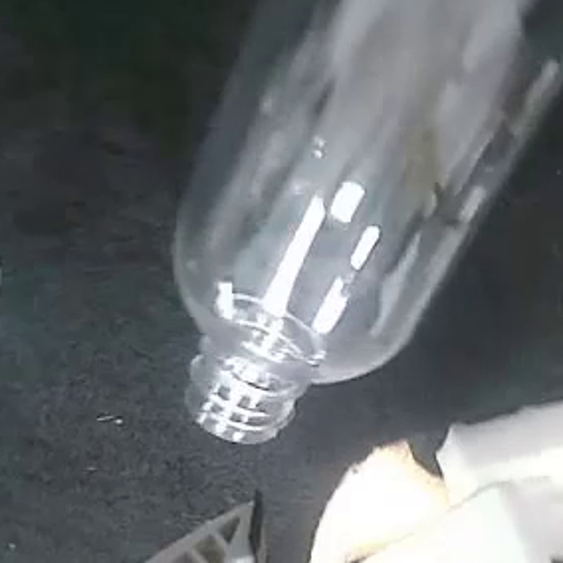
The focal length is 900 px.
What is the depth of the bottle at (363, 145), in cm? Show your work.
Actual span ~ 5.1 cm
Endpoints: (235, 69), (480, 216)
Span in pixels = sqrt((480 - 235)**2 + (216 - 69)**2) = 286 px
Depth = focal length * actual span / span in pixels = 900 * 5.1 / 286 = 16.0 cm
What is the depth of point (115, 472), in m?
0.197
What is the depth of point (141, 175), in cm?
15.9
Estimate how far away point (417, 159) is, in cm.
15.7
